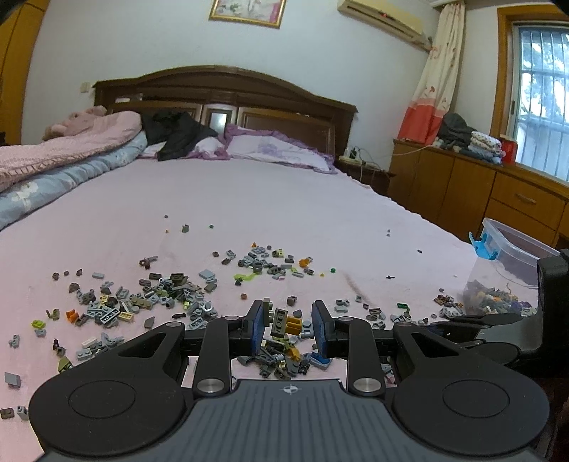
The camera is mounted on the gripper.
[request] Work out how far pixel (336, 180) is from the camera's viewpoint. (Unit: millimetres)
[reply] That's 1328mm.
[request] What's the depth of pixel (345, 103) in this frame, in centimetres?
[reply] Somewhere near 189.9cm.
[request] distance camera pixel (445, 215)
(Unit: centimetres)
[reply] Approximately 161.5cm.
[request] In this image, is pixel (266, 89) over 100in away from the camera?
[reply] no
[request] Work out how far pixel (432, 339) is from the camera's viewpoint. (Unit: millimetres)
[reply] Maybe 78mm.
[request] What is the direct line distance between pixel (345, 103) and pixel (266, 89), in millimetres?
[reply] They're about 642mm apart.
